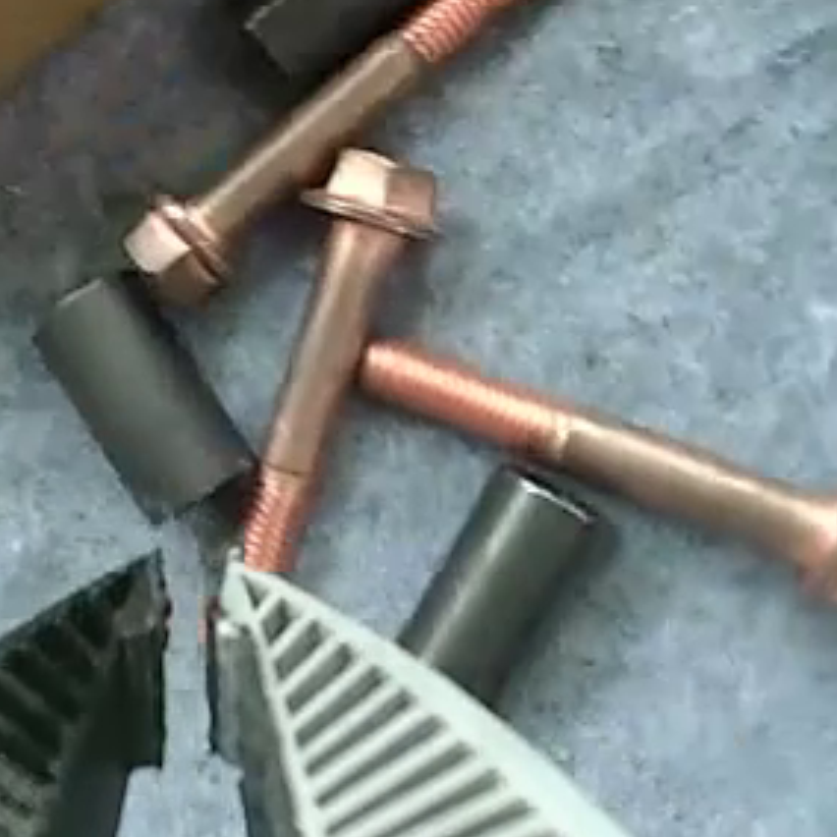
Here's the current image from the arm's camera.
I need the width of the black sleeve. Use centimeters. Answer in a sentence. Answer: The black sleeve has a width of 1.8 cm.
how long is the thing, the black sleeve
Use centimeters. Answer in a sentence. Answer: End to end, the black sleeve spans about 3.5 cm.
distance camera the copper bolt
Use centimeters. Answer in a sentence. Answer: The depth of the copper bolt is 18.5 cm.
